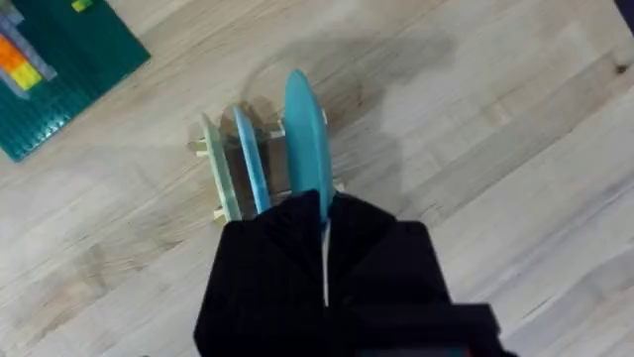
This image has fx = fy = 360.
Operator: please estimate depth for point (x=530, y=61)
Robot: It's about 371 mm away.
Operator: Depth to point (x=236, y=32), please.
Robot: I'd say 349 mm.
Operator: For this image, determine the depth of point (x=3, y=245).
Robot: Depth: 345 mm.
